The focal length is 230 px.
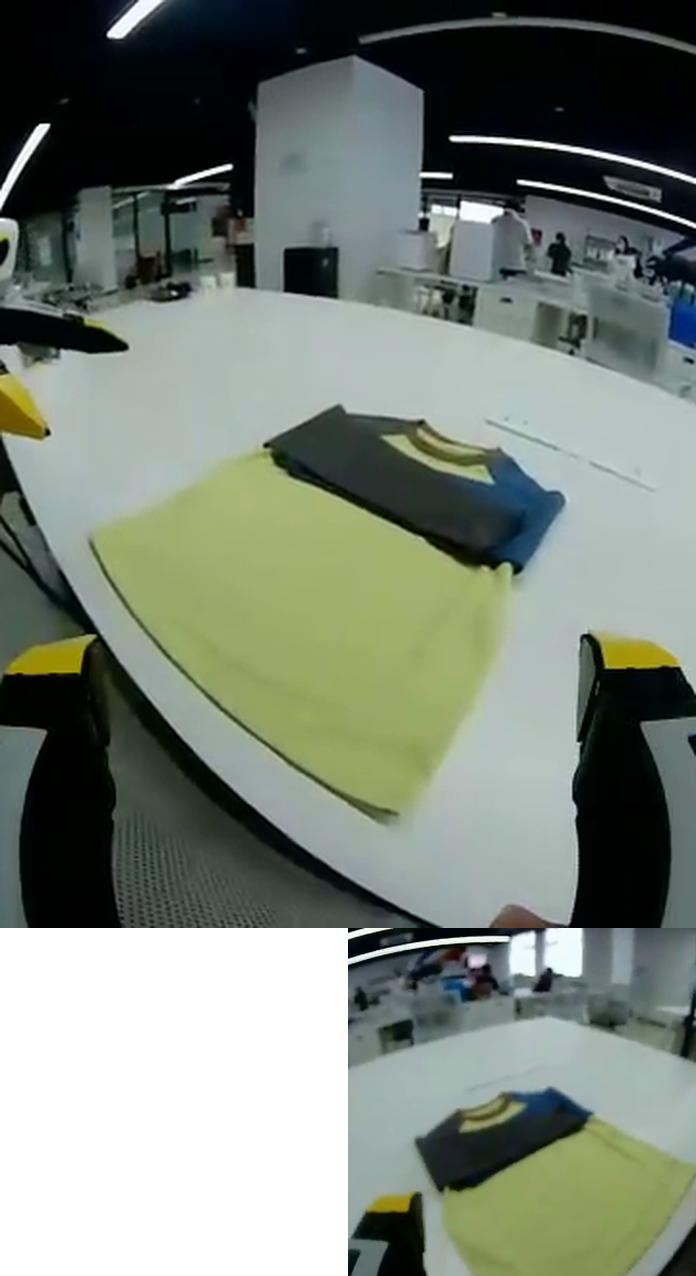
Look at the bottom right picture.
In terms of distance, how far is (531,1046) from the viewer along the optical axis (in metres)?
0.88

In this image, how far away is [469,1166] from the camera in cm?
36.3

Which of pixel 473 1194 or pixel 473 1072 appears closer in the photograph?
pixel 473 1194

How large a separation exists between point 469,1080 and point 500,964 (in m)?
6.04

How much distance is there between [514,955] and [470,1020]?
4.40 metres

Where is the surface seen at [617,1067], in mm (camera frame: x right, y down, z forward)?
(297, -107, 682)

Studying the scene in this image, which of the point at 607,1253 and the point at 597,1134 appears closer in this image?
the point at 607,1253

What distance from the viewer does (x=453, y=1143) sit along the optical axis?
41.9cm

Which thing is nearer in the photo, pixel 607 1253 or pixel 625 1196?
pixel 607 1253

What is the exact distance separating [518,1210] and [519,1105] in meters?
0.27

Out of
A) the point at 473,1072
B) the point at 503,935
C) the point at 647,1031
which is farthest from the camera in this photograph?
the point at 503,935

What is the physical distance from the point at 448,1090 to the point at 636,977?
197.56 inches

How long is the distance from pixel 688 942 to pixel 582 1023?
3.19 m

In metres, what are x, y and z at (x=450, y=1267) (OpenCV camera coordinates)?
(-0.097, 0.201, 0.225)

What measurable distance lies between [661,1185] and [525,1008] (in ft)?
8.76

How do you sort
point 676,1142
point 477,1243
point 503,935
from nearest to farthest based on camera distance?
1. point 477,1243
2. point 676,1142
3. point 503,935

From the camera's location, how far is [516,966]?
5443 mm

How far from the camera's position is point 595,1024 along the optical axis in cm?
336.3

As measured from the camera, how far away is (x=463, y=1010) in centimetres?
226.3

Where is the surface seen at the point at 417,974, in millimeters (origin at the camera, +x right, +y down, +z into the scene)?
(-2784, -3154, 4889)

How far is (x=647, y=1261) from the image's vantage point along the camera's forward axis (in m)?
0.21

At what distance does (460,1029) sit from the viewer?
6.509 feet

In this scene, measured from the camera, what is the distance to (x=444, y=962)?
513.9 centimetres
